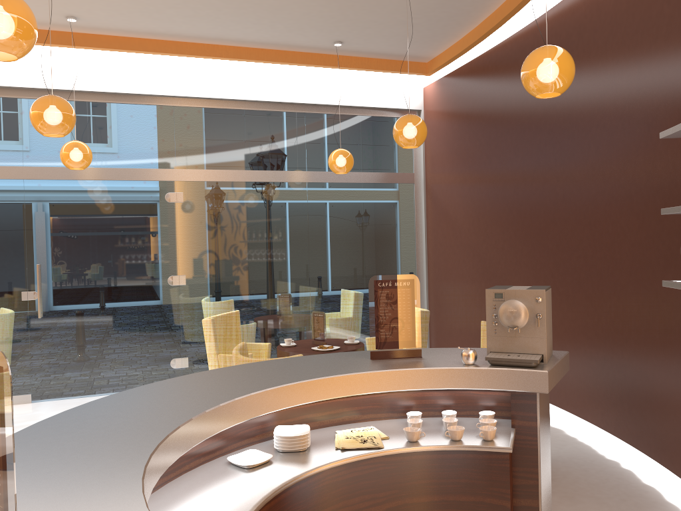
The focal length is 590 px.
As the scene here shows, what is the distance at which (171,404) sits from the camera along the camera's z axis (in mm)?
2166

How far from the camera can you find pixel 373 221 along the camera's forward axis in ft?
26.1

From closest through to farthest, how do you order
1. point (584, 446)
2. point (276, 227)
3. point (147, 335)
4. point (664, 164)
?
1. point (664, 164)
2. point (584, 446)
3. point (147, 335)
4. point (276, 227)

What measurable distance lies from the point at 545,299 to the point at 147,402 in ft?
5.77

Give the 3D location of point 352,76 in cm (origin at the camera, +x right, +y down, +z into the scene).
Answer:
(16, -234, 771)

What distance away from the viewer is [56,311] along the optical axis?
6682mm

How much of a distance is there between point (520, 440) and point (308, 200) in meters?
5.37

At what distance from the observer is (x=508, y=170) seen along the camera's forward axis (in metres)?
6.26

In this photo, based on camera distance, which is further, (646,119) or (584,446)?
(584,446)

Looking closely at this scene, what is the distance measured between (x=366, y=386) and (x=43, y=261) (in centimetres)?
532

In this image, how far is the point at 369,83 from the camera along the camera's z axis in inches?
309

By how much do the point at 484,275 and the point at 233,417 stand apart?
5.05 meters

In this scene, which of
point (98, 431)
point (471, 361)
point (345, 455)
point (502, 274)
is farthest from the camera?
point (502, 274)

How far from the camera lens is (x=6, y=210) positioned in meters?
6.51

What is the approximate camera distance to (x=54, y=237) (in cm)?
667

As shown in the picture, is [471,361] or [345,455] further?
[471,361]

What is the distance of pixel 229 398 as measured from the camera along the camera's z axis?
2222mm

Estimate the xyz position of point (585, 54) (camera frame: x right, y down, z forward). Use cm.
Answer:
(205, -168, 493)

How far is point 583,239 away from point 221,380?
3.67 m

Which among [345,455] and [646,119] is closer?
[345,455]

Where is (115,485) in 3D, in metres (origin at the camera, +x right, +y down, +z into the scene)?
(-0.54, 0.56, 1.43)

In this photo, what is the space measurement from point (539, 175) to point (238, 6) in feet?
10.9

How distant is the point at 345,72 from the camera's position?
7.55m
